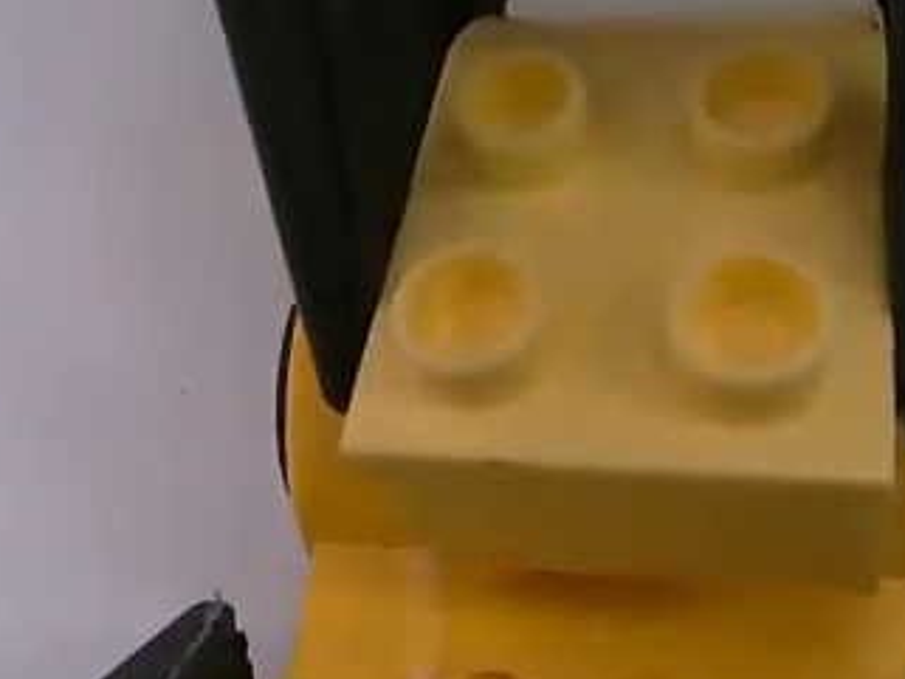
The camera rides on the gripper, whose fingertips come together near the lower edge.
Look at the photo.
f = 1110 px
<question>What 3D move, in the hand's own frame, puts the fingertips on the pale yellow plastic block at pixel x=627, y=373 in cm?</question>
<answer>0.4 centimeters to the right; 3.4 centimeters up; 0.7 centimeters back</answer>
